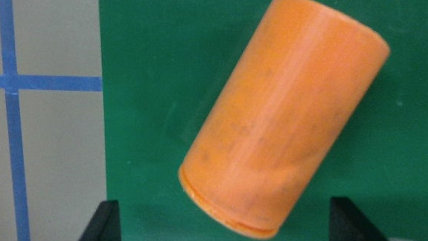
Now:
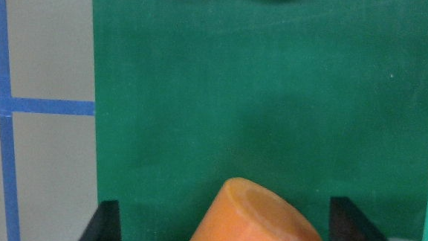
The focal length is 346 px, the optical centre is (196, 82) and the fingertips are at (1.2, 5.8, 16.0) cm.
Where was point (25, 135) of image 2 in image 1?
[32, 113]
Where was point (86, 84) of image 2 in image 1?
[93, 59]
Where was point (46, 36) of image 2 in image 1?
[51, 11]
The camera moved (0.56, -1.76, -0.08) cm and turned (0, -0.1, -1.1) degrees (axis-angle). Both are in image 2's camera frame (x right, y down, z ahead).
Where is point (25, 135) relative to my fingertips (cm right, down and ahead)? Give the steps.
Match in image 1: (32, 113)
Lens distortion: small
Corrected for the turn = (32, 113) rotated by (0, 0.1, 1.1) degrees = (32, 110)
Disparity in y = 110 - 135 = -25 px
Pixels from centre = 110 - 82 = 28 px
Depth = (focal length * move down - pixels from centre * move ahead) / disparity = (346 * (-1.76) - 28 * (-0.08)) / (-25) = (-608.96 - (-2.24)) / (-25) = -606.72 / (-25) = 24.3 cm
Right of the camera = (x - centre x) * depth / focal length = (25 - 196) * 24.3 / 346 = -12.0 cm
Down from the camera = (y - centre y) * depth / focal length = (135 - 82) * 24.3 / 346 = 3.7 cm
From the fingertips = (right, down, depth) - fingertips = (-12.0, 3.7, 24.3) - (1.2, 5.8, 16.0) = (-13.2, -2.1, 8.3) cm
Between the fingers? no
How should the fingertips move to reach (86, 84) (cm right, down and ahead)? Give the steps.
Match in image 1: (93, 59)
Lens distortion: small
Corrected for the turn = (93, 59) rotated by (0, 0.1, 1.1) degrees = (94, 57)
Disparity in y = 57 - 84 = -27 px
Pixels from centre = 57 - 82 = -25 px
Depth = (focal length * move down - pixels from centre * move ahead) / disparity = (346 * (-1.76) - (-25) * (-0.08)) / (-27) = (-608.96 - 2) / (-27) = -610.96 / (-27) = 22.6 cm
Right of the camera = (x - centre x) * depth / focal length = (86 - 196) * 22.6 / 346 = -7.2 cm
Down from the camera = (y - centre y) * depth / focal length = (84 - 82) * 22.6 / 346 = 0.1 cm
From the fingertips = (right, down, depth) - fingertips = (-7.2, 0.1, 22.6) - (1.2, 5.8, 16.0) = (-8.4, -5.7, 6.6) cm
Between the fingers? no
